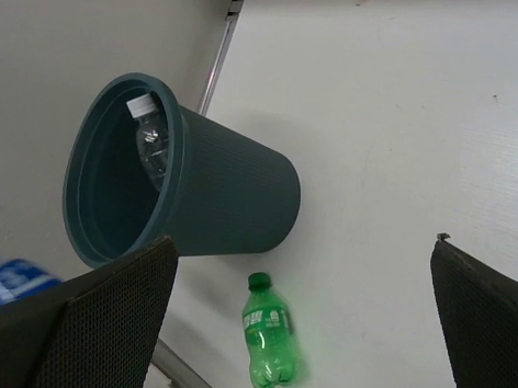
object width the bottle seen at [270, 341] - 2.5 in
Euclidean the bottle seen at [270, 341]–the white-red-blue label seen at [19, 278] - 11.9 in
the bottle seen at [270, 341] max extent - 6.2 in
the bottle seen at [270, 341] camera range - 22.8 in
